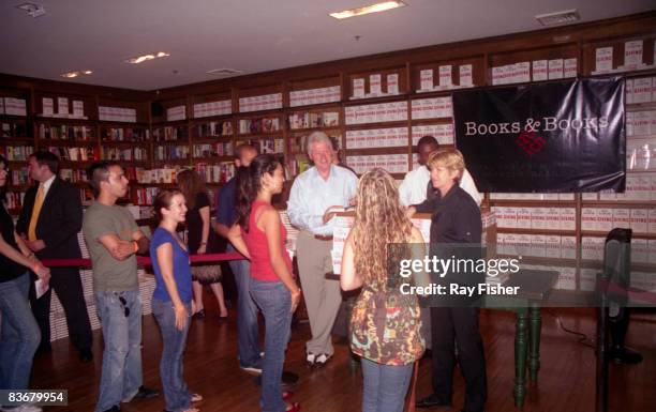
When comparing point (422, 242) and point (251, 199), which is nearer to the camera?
point (422, 242)

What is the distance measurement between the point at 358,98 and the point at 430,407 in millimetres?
4635

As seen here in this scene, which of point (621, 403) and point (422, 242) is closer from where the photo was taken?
point (422, 242)

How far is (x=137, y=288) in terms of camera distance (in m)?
2.97

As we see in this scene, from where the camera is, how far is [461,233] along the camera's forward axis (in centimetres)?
264

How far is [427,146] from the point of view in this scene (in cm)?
431

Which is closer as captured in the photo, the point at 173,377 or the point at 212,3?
the point at 173,377

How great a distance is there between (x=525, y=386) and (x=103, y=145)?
7943 millimetres

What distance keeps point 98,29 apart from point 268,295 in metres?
3.99

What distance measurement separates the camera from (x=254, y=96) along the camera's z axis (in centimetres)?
803

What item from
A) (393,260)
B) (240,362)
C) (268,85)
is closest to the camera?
(393,260)

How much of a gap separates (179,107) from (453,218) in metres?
7.31

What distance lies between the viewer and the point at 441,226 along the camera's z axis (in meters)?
2.70

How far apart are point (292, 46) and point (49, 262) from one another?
3717mm

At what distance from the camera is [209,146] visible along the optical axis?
8602mm

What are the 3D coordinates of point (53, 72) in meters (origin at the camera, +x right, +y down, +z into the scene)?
(-4.05, -1.97, 7.18)

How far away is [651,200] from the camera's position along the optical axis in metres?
5.15

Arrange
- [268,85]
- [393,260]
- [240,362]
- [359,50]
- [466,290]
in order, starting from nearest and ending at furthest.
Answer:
[393,260], [466,290], [240,362], [359,50], [268,85]

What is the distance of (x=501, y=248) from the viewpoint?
2965mm

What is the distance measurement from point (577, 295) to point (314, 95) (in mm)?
4353

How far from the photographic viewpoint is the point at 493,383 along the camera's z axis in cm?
339

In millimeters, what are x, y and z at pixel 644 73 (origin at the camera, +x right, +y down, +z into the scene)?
(3246, -1362, 4996)

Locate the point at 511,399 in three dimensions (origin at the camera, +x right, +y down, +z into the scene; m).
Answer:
(1.18, 1.25, 3.13)
